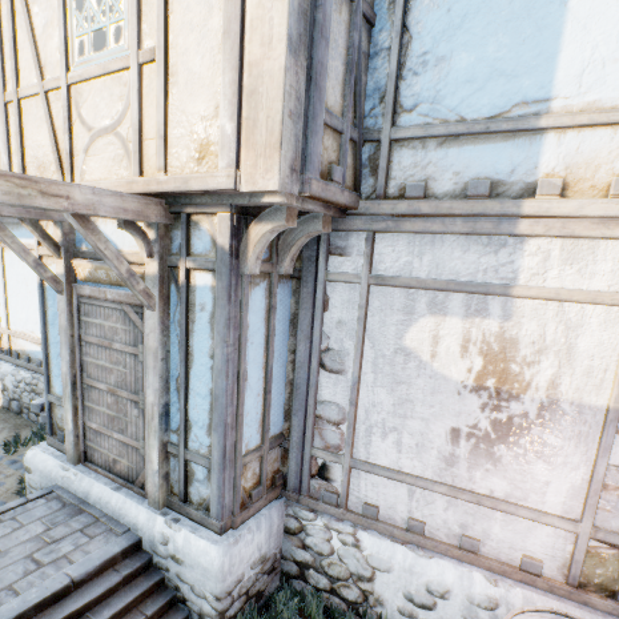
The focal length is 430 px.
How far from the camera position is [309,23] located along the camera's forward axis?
308 cm

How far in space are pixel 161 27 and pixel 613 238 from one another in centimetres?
361

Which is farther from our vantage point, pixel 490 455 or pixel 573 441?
pixel 490 455

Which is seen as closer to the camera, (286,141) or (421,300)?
(286,141)

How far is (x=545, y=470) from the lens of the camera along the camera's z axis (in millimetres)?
3457

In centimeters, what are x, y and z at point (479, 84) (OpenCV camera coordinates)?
(127, -167, 351)

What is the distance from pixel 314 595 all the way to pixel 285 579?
38 centimetres

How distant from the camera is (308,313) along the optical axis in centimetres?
420

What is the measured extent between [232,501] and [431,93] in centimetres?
388

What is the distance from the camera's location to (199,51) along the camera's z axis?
325 centimetres

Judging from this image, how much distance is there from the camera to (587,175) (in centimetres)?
325

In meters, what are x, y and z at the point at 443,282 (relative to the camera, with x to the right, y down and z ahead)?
(1.10, -0.20, 3.66)

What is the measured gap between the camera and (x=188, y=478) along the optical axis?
3.94m

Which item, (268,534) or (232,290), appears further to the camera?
(268,534)

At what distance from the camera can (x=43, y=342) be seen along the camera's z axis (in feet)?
16.4

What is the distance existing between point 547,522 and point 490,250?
225 centimetres

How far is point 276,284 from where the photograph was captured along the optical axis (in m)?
3.99

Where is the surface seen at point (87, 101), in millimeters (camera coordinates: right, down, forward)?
(-2025, -1855, 3940)

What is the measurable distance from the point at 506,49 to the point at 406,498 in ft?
12.3

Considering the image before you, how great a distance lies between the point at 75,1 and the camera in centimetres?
391

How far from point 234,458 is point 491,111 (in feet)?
11.5

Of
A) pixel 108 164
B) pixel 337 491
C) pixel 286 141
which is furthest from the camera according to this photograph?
pixel 337 491

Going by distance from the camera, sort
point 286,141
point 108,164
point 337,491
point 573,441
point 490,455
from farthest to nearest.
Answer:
point 337,491 → point 108,164 → point 490,455 → point 573,441 → point 286,141
